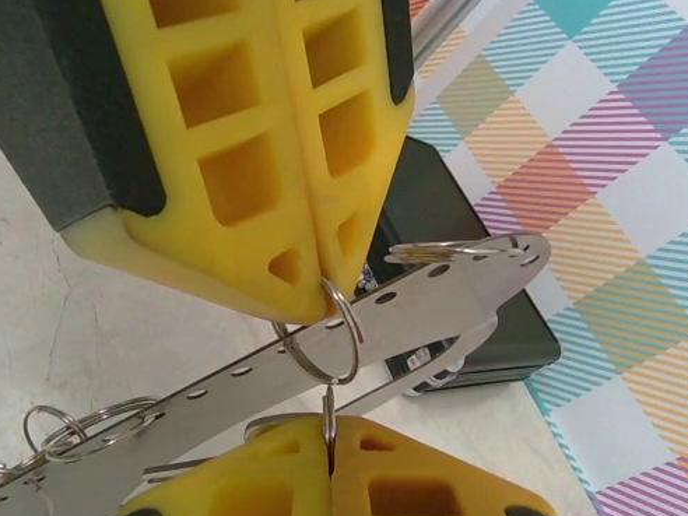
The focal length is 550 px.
Depth estimate for the spot at 28,169, please. (Unit: millimeters)
=> Roughly 74 millimeters
Taking depth into account, what's the distance between the spot at 28,169 and the spot at 237,158? (Unit: millimeters)
=> Roughly 30 millimeters
What's farther from the viewpoint: the spot at 512,168 or the spot at 237,158?
=> The spot at 512,168
Does the camera see the spot at 683,101 from a shorter distance than the spot at 193,69?
=> No
From the camera, how far is the spot at 278,72? (Unit: millimeters)
=> Roughly 68 millimeters
